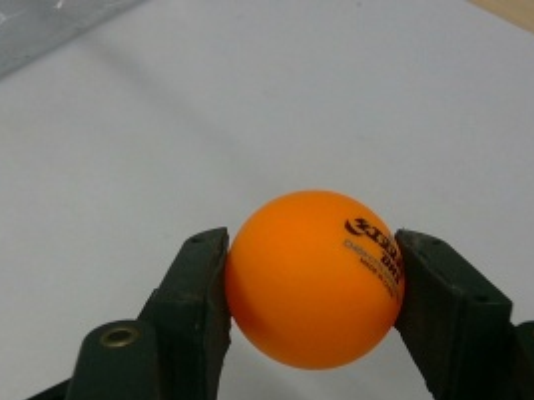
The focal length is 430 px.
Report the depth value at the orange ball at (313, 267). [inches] About 3.0 inches
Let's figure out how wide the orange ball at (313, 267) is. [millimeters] About 35 millimeters
